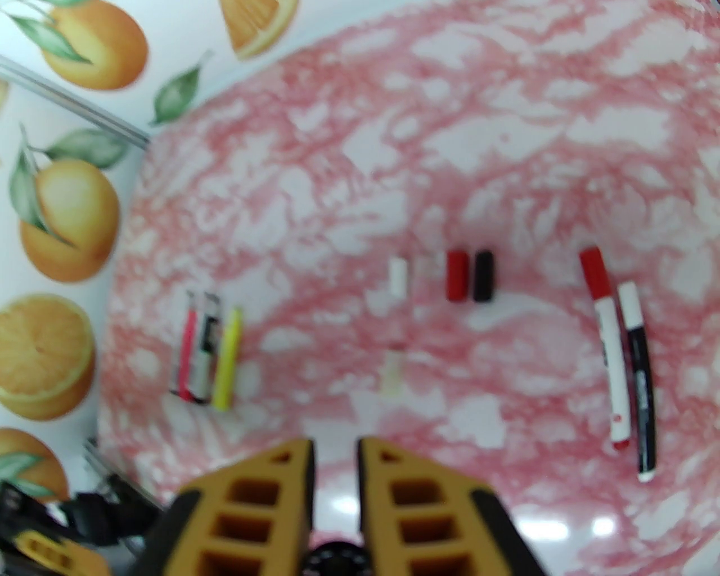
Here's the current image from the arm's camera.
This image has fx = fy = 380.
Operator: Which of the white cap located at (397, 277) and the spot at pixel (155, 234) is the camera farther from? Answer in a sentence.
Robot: For the white cap located at (397, 277) versus the spot at pixel (155, 234), the deeper object is the spot at pixel (155, 234).
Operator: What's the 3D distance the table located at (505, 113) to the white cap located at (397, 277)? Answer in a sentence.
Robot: A string stretched from the table located at (505, 113) to the white cap located at (397, 277) would measure 18.2 cm.
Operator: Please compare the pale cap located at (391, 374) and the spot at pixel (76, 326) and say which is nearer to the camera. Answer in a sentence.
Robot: Measured from the camera, the closer of the pale cap located at (391, 374) and the spot at pixel (76, 326) is the pale cap located at (391, 374).
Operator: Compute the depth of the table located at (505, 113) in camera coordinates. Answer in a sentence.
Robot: The table located at (505, 113) is at a depth of 29.3 cm.
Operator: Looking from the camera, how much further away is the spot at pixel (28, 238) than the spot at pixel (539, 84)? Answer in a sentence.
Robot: The additional distance from the camera to the spot at pixel (28, 238), beyond the spot at pixel (539, 84), is 28.5 cm.
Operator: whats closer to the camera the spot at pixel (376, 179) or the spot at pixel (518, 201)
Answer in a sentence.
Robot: Of the spot at pixel (376, 179) and the spot at pixel (518, 201), the lower depth value goes to the spot at pixel (518, 201).
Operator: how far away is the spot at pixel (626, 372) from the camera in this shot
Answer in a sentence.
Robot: From the viewpoint of this photo, the spot at pixel (626, 372) is 19.1 cm away.
